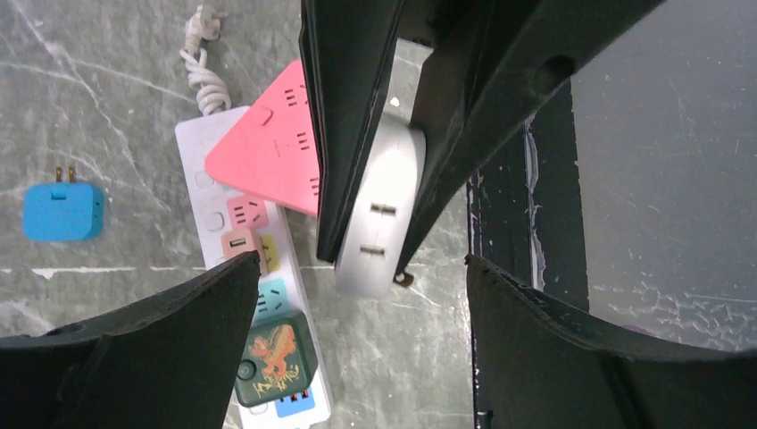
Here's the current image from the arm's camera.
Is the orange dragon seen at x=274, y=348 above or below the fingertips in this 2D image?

The orange dragon seen at x=274, y=348 appears below the fingertips in the 2D image.

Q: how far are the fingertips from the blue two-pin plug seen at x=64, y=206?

Distance is 14.5 inches.

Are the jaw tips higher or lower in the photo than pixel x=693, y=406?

In the photo, the jaw tips appear higher than pixel x=693, y=406.

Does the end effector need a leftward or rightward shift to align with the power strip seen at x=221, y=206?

Going by the photo, left.

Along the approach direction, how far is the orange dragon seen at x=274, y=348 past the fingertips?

The orange dragon seen at x=274, y=348 is 1.0 inches ahead.

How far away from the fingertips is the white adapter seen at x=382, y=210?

The fingertips are 1.9 inches from the white adapter seen at x=382, y=210.

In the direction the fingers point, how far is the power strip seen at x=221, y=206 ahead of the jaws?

6.0 inches ahead.

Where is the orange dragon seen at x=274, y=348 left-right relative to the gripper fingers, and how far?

For the orange dragon seen at x=274, y=348: 2.8 inches to the left.

